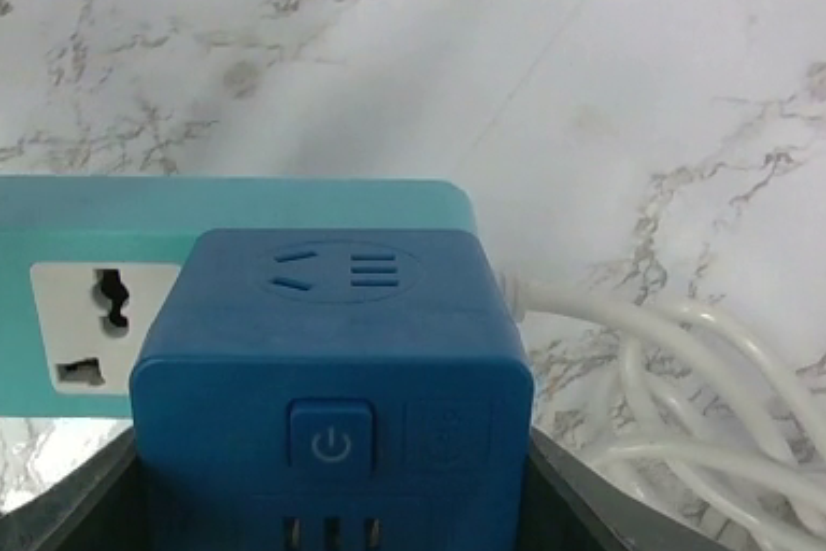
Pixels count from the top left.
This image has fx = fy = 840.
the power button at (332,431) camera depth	0.12 m
